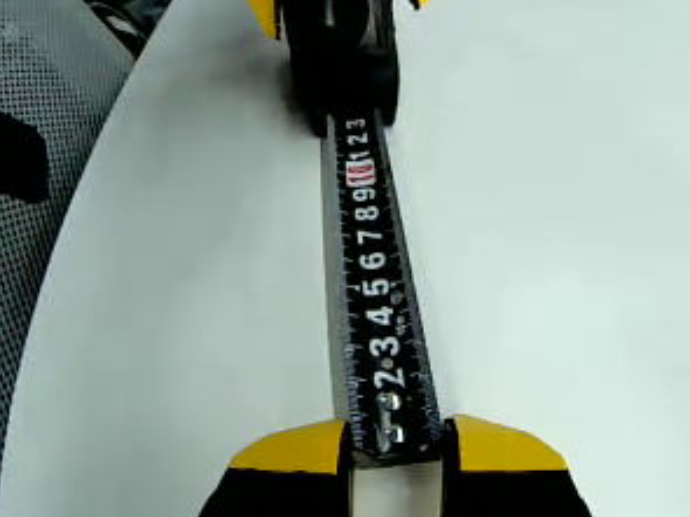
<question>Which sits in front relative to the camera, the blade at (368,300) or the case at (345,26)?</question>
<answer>blade</answer>
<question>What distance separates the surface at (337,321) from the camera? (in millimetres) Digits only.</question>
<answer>161</answer>
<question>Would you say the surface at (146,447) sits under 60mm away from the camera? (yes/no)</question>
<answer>No.</answer>
